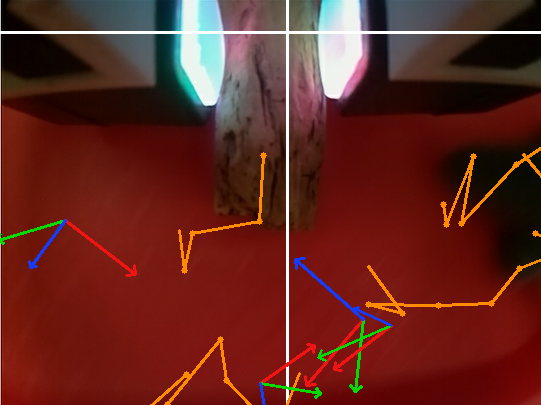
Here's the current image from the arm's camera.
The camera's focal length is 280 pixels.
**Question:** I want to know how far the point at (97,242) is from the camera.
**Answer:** Approx. 88 mm

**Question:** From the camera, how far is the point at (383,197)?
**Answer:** Approx. 99 mm

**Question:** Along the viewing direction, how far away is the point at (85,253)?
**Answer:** Approx. 88 mm

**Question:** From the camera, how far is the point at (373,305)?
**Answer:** Approx. 96 mm

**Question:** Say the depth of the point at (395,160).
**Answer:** Approx. 100 mm

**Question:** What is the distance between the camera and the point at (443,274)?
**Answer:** Approx. 99 mm

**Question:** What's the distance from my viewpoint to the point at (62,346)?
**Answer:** Approx. 85 mm

